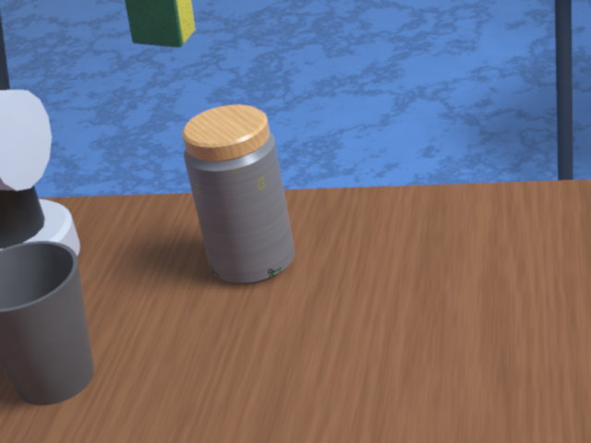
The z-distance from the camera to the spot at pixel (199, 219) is 790 mm.
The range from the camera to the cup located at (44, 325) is 677 mm.
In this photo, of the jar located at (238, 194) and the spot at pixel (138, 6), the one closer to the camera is the jar located at (238, 194).
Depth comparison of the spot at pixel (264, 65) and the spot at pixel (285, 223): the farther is the spot at pixel (264, 65).
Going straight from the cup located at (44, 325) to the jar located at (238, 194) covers 169 mm.
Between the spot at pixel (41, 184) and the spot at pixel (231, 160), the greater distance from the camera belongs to the spot at pixel (41, 184).
